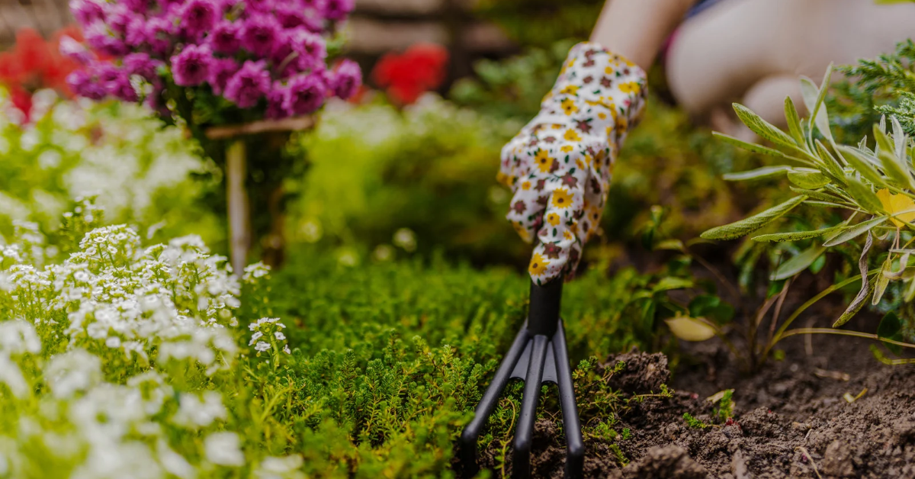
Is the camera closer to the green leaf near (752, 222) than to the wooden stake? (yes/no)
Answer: Yes
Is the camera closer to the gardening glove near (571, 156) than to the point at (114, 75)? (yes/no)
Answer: Yes
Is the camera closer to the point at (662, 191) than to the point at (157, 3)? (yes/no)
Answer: No
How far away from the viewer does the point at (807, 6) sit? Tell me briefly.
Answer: Around 0.757 m.
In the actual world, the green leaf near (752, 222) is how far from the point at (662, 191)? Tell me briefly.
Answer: It's about 0.464 m.
